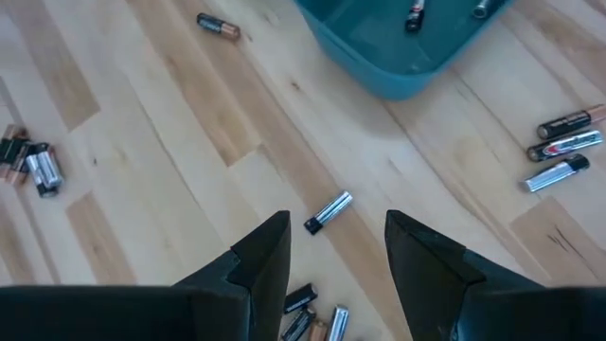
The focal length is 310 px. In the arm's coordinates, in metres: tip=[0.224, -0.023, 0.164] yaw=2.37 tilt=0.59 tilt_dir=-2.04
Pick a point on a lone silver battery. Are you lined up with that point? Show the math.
Lone silver battery: pixel (328, 212)
Where the gripper would land: (356, 232)
Error right in the image ≈ -0.024 m
Error up in the image ≈ 0.017 m
Image right, in the arm's axes = (cos(yaw), sin(yaw)) = (cos(2.37), sin(2.37)) = (-0.717, 0.697)
Image up, in the arm's axes = (-sin(yaw), cos(yaw)) = (-0.697, -0.717)
Move = error right * image right + error up * image up = -0.024 * (-0.717, 0.697) + 0.017 * (-0.697, -0.717) = (0.005, -0.029) m
Target = tip + move = (0.224, -0.023) + (0.005, -0.029) = (0.229, -0.052) m
Distance to move = sqrt(0.005^2 + (-0.029)^2) = 0.029 m
Lined up (within 0.02 m)? 0.029 >= 0.02, so no
